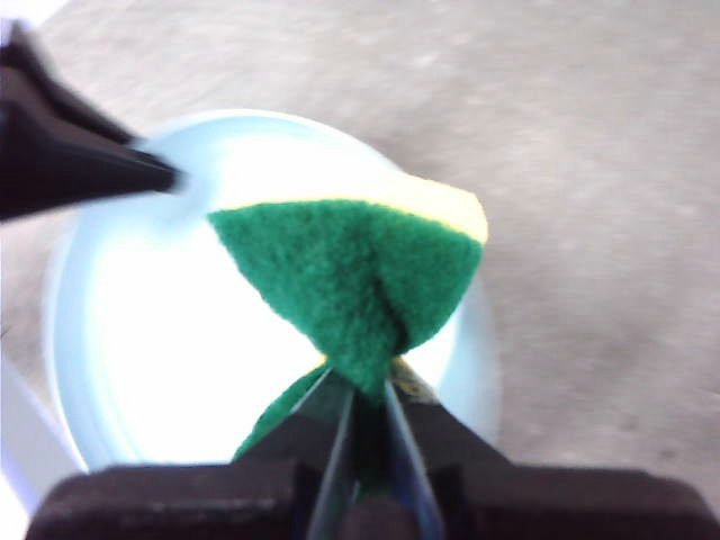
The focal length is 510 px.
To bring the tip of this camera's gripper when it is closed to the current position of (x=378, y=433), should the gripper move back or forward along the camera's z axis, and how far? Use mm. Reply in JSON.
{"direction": "back", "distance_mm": 19}

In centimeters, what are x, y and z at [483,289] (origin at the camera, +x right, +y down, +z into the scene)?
(8.0, 1.5, 35.4)

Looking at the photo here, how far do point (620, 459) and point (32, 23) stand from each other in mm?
778

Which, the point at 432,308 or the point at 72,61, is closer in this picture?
the point at 432,308

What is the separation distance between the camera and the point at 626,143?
384 mm

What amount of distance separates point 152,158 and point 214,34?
365mm

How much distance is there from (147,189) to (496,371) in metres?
0.23

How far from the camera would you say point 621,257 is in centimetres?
34.7

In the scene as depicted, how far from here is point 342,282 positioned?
0.371 feet

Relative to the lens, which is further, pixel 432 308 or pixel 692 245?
pixel 692 245

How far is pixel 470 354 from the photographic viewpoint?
34.0 centimetres

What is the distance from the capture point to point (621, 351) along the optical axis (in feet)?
1.05

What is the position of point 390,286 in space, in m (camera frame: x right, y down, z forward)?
(0.005, 0.004, 0.118)

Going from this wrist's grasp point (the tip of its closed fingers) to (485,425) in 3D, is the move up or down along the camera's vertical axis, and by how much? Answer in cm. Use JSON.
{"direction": "down", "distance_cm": 7.3}

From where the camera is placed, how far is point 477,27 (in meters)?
0.47

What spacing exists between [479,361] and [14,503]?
333 millimetres

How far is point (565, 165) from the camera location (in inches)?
15.24

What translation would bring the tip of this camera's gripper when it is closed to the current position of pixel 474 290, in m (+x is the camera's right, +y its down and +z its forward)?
(0.073, -0.010, 0.217)

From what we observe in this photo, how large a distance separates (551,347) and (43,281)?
0.42 m

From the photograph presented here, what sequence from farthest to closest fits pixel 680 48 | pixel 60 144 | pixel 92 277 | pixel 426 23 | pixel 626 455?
pixel 426 23, pixel 680 48, pixel 626 455, pixel 92 277, pixel 60 144

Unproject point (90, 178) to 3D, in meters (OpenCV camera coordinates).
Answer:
(-0.121, -0.039, 0.222)

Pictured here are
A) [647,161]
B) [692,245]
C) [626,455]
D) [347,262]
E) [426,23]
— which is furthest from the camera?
[426,23]

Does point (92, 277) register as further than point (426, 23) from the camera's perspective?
No

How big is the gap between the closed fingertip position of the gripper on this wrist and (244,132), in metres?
0.17

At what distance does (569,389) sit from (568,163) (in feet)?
0.57

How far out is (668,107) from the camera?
390 millimetres

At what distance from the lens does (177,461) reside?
25.4 centimetres
